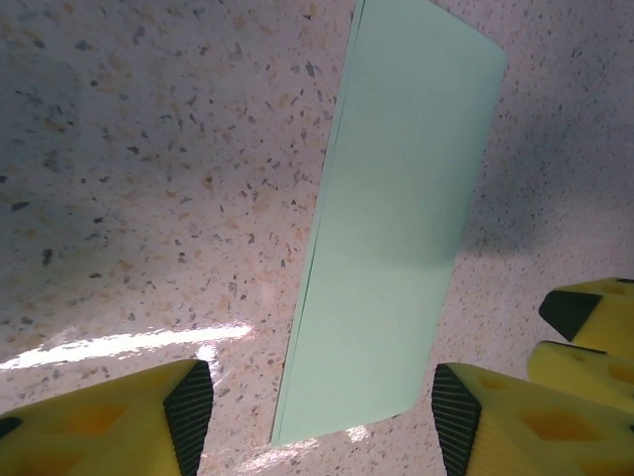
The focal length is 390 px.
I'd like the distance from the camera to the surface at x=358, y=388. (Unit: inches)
That's 7.6 in.
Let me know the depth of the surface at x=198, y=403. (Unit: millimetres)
85 mm, roughly.
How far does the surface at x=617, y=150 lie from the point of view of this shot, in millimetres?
Maybe 315 mm.
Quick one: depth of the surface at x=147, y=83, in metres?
0.104 m.
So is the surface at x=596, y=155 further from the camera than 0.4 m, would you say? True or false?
False
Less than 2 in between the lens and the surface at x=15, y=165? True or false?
False
